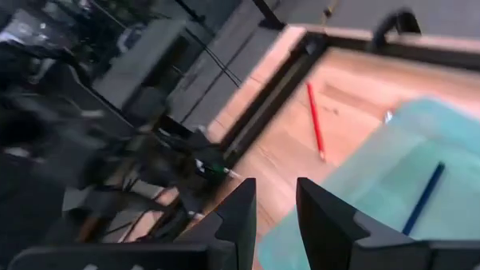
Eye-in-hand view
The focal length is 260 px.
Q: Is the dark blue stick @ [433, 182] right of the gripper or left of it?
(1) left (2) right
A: 2
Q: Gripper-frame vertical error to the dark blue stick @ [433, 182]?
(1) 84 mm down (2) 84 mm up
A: 1
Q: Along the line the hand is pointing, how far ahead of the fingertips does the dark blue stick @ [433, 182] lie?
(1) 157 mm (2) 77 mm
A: 1
